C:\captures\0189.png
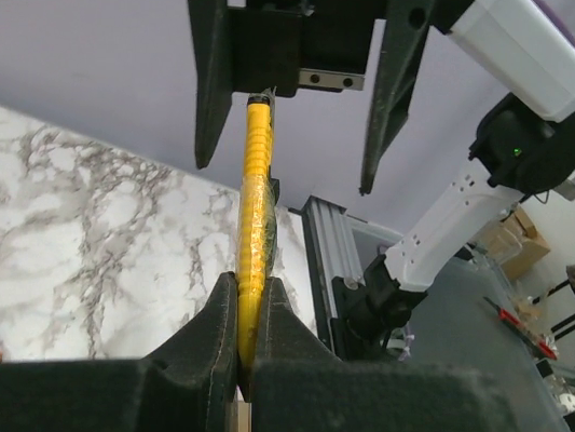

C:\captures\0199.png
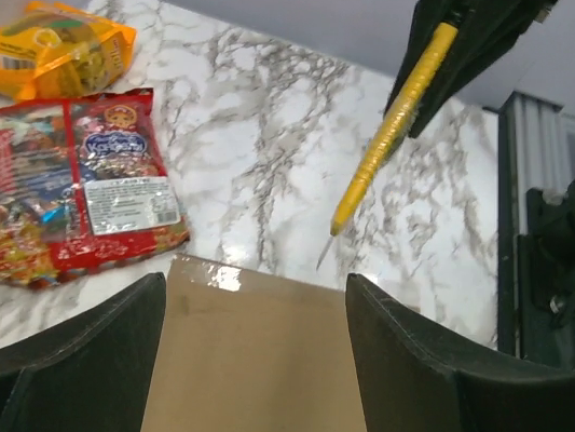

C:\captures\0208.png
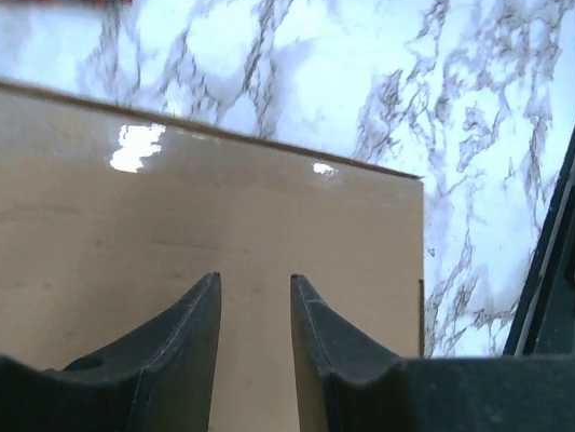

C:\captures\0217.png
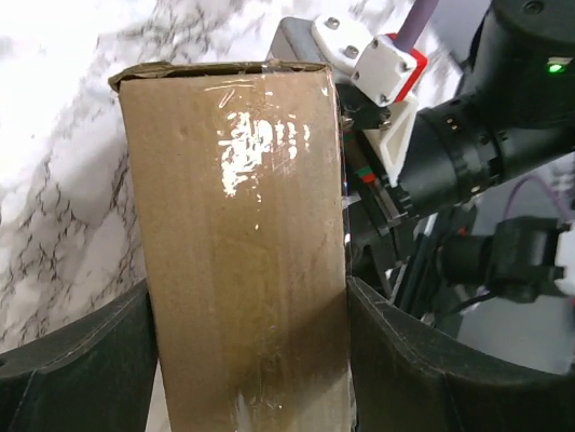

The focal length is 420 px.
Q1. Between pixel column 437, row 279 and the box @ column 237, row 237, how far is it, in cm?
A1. Roughly 46.3 centimeters.

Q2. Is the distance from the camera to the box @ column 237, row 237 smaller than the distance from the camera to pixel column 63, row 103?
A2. Yes.

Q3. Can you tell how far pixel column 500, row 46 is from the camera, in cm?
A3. Approximately 17.4 centimeters.

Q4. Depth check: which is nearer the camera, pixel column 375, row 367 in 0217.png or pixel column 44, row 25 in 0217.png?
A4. The closer one is pixel column 375, row 367 in 0217.png.

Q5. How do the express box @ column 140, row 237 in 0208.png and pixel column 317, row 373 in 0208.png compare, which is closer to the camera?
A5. It's pixel column 317, row 373 in 0208.png.

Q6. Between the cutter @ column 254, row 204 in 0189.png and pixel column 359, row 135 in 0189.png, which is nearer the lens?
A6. The cutter @ column 254, row 204 in 0189.png is closer to the camera.

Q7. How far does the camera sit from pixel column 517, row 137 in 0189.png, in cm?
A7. Pixel column 517, row 137 in 0189.png sits about 44.5 centimeters away.

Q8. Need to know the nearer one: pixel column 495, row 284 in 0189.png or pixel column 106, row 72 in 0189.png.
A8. I'd say pixel column 106, row 72 in 0189.png.

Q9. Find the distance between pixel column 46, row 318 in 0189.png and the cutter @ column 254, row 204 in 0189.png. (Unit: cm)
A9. Close to 42.8 centimeters.

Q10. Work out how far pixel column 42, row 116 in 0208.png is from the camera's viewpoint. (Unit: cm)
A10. It's roughly 17.5 centimeters from the lens.

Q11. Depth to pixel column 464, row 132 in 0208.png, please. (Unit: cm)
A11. Maybe 38.6 centimeters.

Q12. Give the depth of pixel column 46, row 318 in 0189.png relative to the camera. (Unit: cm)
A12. 46.0 centimeters, roughly.

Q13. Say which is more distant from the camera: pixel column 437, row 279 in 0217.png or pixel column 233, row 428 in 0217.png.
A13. That's pixel column 437, row 279 in 0217.png.

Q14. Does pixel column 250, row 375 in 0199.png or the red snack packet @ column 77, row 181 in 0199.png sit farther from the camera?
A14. The red snack packet @ column 77, row 181 in 0199.png is further.

